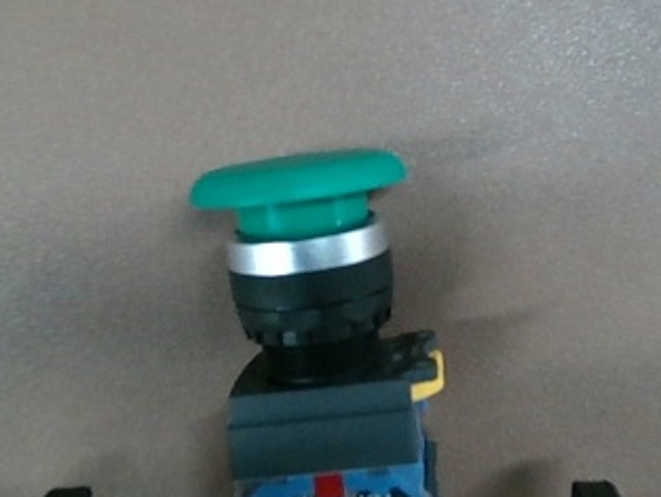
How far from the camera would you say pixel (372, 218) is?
Around 14.6 centimeters
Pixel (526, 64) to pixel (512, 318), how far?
Around 5.1 centimeters
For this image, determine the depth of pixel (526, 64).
Around 15.8 centimeters
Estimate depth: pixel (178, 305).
Around 17.2 centimeters
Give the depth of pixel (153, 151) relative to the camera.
Around 16.9 centimeters
